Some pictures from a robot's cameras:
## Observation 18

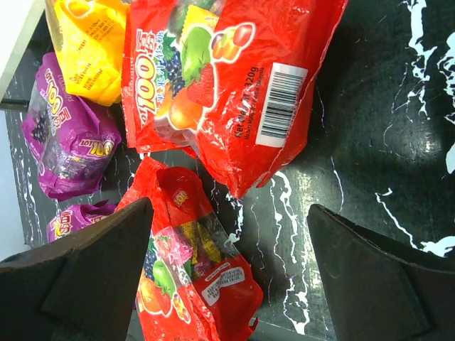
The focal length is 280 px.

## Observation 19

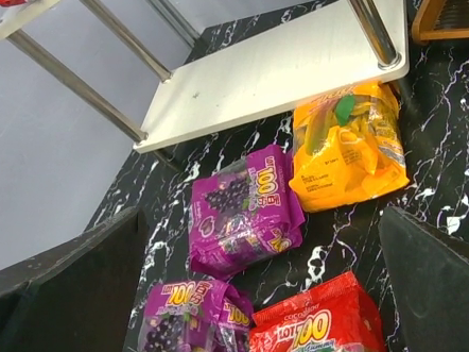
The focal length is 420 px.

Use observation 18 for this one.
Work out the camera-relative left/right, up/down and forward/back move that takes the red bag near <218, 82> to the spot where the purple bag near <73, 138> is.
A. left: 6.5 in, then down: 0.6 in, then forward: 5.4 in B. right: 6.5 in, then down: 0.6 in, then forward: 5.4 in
A
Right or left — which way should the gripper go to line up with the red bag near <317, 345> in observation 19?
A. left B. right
B
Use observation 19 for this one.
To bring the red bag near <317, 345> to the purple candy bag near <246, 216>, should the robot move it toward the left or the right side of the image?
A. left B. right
A
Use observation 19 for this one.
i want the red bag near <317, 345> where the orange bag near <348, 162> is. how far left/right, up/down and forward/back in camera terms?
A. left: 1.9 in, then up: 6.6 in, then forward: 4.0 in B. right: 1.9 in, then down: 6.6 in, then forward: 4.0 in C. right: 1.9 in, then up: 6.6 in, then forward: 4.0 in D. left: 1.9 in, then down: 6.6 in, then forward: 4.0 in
C
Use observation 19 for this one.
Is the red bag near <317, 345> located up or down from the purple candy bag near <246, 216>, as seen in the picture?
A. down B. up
A
